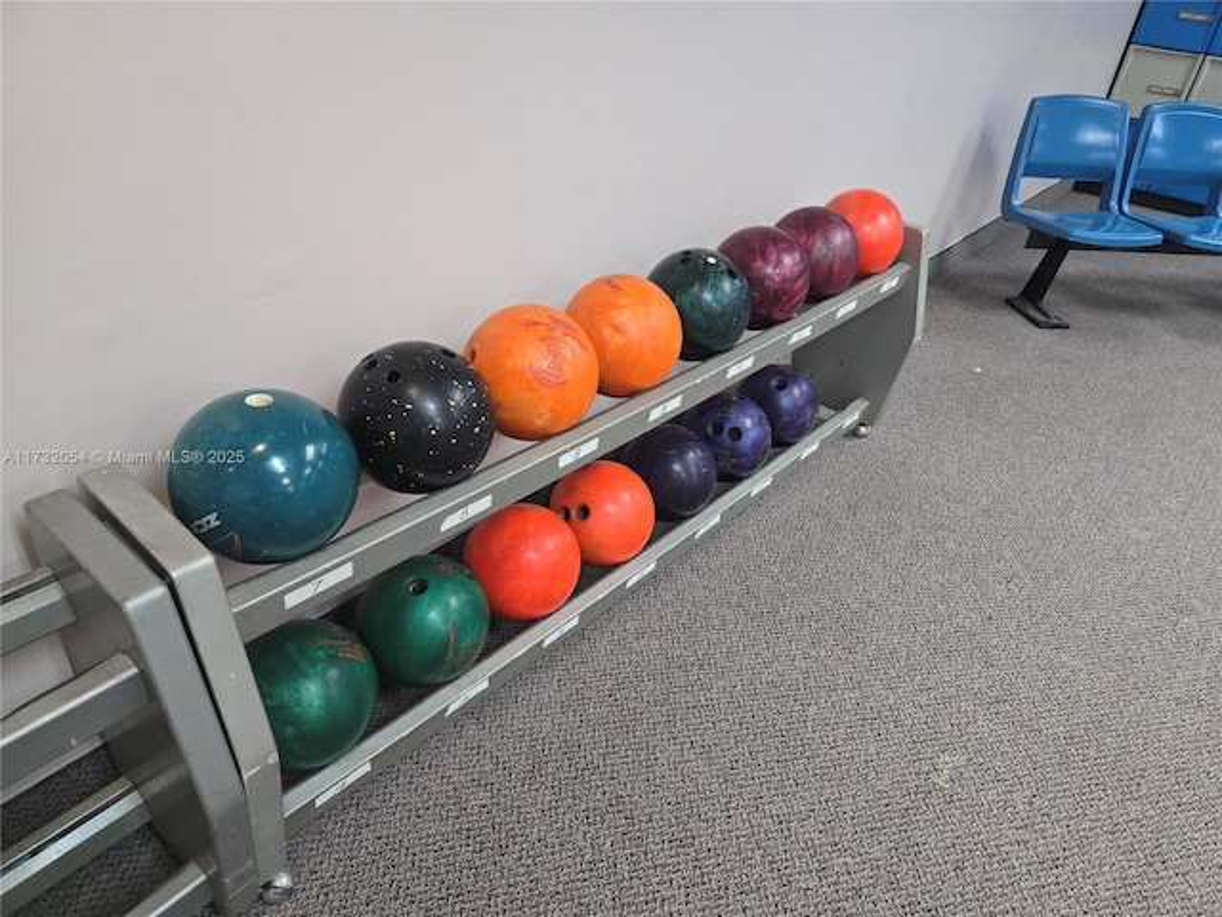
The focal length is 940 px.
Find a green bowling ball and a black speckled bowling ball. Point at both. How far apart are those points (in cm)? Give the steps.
Green bowling ball: pixel (314, 690), depth ≈ 135.8 cm
Black speckled bowling ball: pixel (417, 415), depth ≈ 131.1 cm
Offset across the image ≈ 42.4 cm
Depth offset = 135.8 - 131.1 = 4.7 cm
Total distance = √(offset across the image² + depth offset²) = √(42.4² + 4.7²) = 42.7 cm
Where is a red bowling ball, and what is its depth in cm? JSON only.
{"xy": [524, 560], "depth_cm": 163.1}
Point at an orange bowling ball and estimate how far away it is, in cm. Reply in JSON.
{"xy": [535, 369], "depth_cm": 144.6}
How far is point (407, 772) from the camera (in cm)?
156.1
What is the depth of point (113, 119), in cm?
117.6
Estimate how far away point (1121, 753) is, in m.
1.675
